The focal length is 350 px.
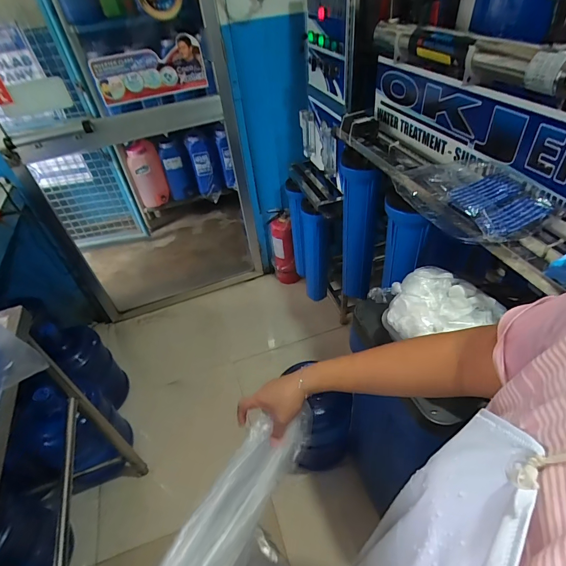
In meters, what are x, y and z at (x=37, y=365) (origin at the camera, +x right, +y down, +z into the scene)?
(-0.483, 0.162, 0.685)

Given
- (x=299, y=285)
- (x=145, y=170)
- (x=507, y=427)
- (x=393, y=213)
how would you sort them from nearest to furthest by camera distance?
(x=507, y=427), (x=393, y=213), (x=299, y=285), (x=145, y=170)

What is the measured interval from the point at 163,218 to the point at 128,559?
2.02 m

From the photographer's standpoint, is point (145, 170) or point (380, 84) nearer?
point (380, 84)

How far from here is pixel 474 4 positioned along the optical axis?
74.7 centimetres

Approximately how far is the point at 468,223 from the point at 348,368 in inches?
13.16

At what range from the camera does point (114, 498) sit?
4.031 feet

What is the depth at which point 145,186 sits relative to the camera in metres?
2.33

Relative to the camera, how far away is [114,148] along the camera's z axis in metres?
2.04

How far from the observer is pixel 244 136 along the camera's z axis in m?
1.61

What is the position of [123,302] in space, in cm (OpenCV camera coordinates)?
(-86.7, 10.7, 190.2)

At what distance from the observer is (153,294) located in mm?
1985

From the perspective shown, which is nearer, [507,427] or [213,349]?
[507,427]

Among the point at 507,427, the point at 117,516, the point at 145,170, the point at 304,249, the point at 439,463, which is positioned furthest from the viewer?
the point at 145,170

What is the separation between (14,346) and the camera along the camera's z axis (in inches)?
25.74

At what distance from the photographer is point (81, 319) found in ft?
5.84

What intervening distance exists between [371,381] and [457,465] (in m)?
0.21

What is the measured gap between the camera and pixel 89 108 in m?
1.85

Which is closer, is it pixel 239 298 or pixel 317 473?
pixel 317 473

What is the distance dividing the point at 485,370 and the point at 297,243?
1.37 meters

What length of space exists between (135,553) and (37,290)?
1.15m

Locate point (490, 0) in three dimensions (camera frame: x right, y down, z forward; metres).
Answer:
(0.430, -0.585, 0.724)

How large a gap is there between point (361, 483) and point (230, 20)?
1744 mm
